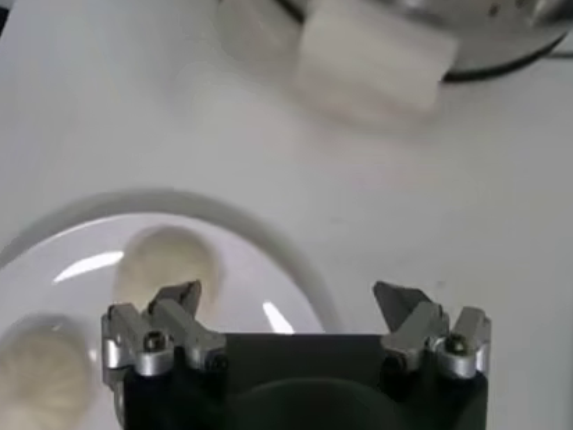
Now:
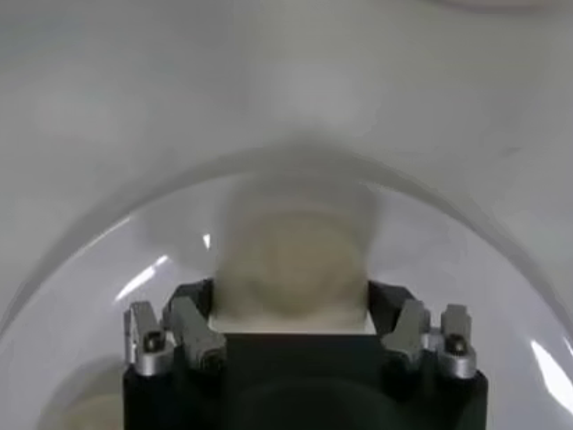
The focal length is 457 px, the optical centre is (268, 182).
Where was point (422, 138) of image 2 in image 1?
[277, 203]
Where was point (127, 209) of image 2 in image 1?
[71, 220]
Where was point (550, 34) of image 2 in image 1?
[378, 146]
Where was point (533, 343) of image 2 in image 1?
hidden
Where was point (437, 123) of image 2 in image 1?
[290, 194]
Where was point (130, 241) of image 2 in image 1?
[70, 243]
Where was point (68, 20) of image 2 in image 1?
[51, 80]
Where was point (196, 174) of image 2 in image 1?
[123, 203]
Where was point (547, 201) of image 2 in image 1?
[349, 256]
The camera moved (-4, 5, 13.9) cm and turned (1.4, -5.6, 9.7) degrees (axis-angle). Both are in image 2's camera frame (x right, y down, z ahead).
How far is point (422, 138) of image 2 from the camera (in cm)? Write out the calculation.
Same point in image 1: (277, 203)
Lens distortion: small
Corrected for the turn = (277, 203) rotated by (-1.4, 5.6, -9.7) degrees = (326, 209)
Parallax in x = 326 - 422 = -96 px
Pixels from centre = 326 - 268 = 58 px
Depth = (focal length × move right - pixels from centre × move ahead) / parallax = (457 × (-4) - 58 × 13.9) / (-96) = (-1828 - 806.2) / (-96) = -2634.2 / (-96) = 27.4 cm
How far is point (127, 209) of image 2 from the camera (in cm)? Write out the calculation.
Same point in image 1: (71, 220)
Lens distortion: small
Corrected for the turn = (71, 220) rotated by (-1.4, 5.6, -9.7) degrees = (131, 258)
Parallax in y = 258 - 209 = 49 px
Pixels from centre = 258 - 182 = 76 px
Depth = (focal length × move down - pixels from centre × move ahead) / parallax = (457 × 5 - 76 × 13.9) / 49 = (2285 - 1056.4) / 49 = 1228.6 / 49 = 25.1 cm
